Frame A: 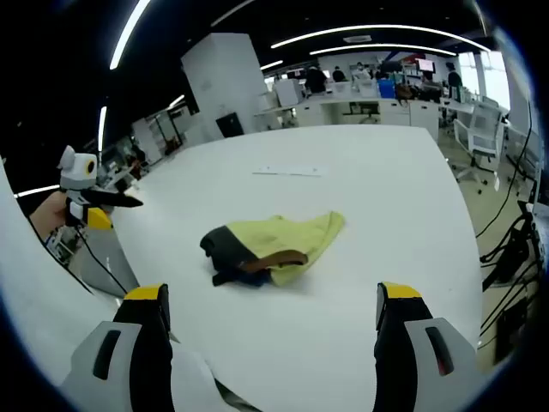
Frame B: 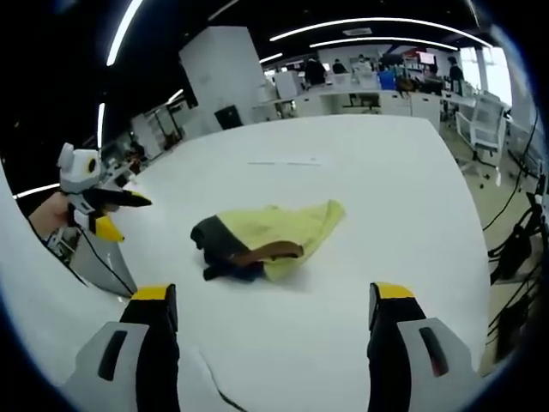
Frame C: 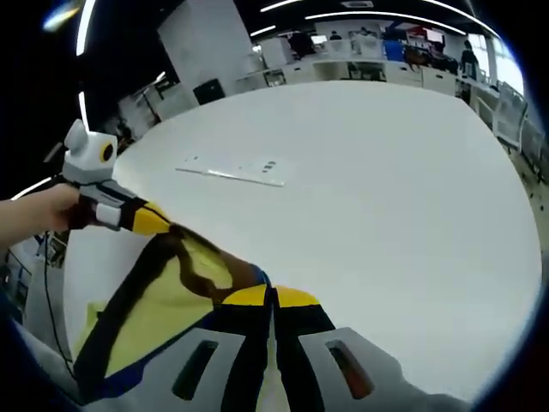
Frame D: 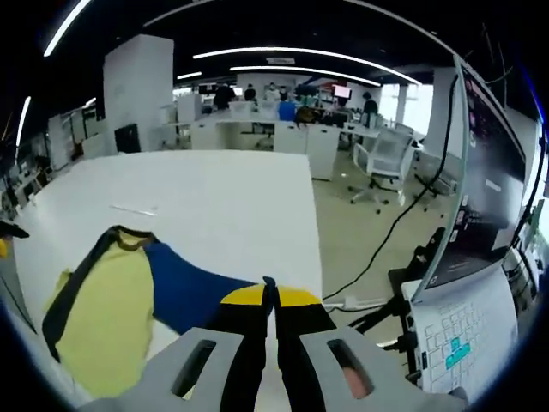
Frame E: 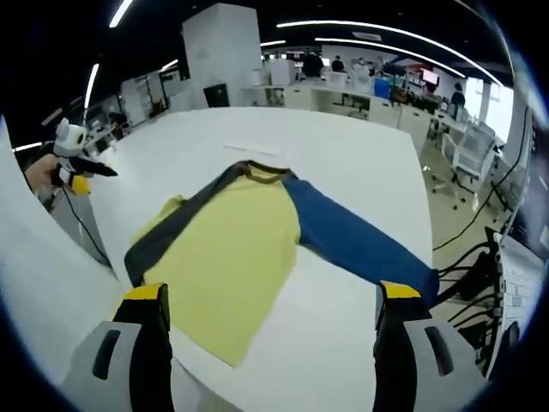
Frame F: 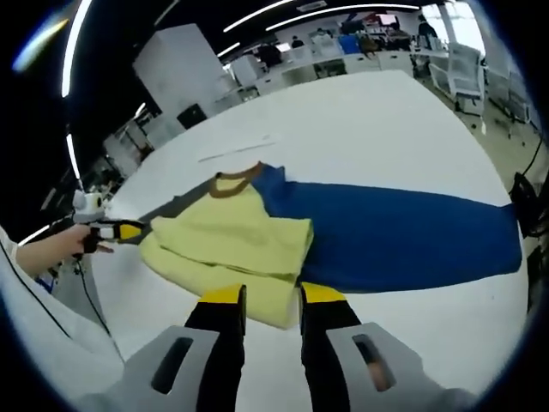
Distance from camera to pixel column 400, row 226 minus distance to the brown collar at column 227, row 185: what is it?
I'd say -193 mm.
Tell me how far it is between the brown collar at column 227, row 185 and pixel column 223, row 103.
Around 3061 mm, point to point.
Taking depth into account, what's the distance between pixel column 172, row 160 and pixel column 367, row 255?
Around 885 mm, point to point.
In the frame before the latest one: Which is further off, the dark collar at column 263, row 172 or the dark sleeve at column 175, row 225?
That's the dark collar.
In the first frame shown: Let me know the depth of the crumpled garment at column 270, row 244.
The crumpled garment at column 270, row 244 sits about 306 mm away.
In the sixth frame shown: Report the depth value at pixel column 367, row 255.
Its depth is about 153 mm.
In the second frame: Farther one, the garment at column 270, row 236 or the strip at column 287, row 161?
The strip is farther.
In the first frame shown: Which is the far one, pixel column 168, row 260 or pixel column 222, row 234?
It's pixel column 168, row 260.
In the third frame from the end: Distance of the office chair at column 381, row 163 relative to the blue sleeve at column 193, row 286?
~1895 mm
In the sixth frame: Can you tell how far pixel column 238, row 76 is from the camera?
Looks like 1986 mm.
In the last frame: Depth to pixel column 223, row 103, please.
Close to 2737 mm.
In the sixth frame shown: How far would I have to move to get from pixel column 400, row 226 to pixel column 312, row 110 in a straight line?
My estimate is 411 mm.
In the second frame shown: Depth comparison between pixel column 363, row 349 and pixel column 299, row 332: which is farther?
Pixel column 299, row 332 is the more distant one.
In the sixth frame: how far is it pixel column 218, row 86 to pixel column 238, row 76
It comes to 362 mm.
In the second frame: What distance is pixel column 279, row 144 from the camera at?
Maybe 770 mm.
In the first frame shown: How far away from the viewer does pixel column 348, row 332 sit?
It's roughly 197 mm from the lens.
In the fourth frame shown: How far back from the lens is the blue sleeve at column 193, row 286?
The camera is 290 mm from the blue sleeve at column 193, row 286.
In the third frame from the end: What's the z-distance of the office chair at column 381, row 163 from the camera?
About 1574 mm.
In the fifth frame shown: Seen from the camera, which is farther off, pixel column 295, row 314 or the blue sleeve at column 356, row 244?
It's the blue sleeve at column 356, row 244.
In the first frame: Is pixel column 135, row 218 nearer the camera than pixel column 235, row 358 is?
no
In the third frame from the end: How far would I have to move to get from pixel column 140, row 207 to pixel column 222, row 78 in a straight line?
I'd say 6138 mm.
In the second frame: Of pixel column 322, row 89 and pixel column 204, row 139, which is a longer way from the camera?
Pixel column 322, row 89 sits farther back.
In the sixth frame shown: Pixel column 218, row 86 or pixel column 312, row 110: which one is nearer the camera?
Pixel column 312, row 110 is in front.
